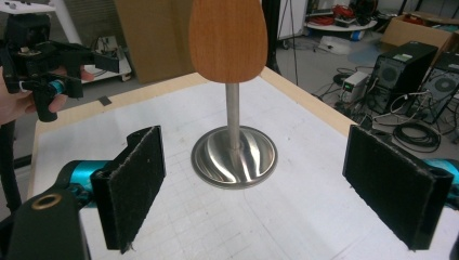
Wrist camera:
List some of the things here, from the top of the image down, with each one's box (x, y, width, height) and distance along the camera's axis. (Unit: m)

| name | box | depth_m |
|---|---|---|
| brown cardboard panel | [116, 0, 79, 83] | 1.761 |
| cardboard box | [380, 12, 79, 50] | 2.139 |
| brown cardboard panel | [381, 16, 70, 33] | 2.133 |
| black speaker | [367, 41, 70, 73] | 1.349 |
| black speaker | [410, 52, 49, 71] | 1.300 |
| white power supply box | [341, 72, 28, 31] | 1.547 |
| black coiled cable | [393, 122, 48, 31] | 1.351 |

